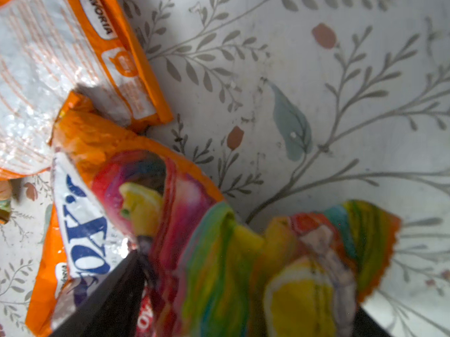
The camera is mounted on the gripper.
How deep is the orange packet seen at column 28, row 36 relative to the fingertips, in the gripper's pointing direction?
a) 5.3 cm
b) 2.9 cm
b) 2.9 cm

Compared with the jaws, is the orange packet seen at column 28, row 36 on the left or the right?
a) right
b) left
b) left

Teleop check: in the wrist view, should I jog up or down to line up with the orange packet seen at column 28, row 36, and how far?
a) up 8.2 cm
b) down 8.2 cm
a) up 8.2 cm

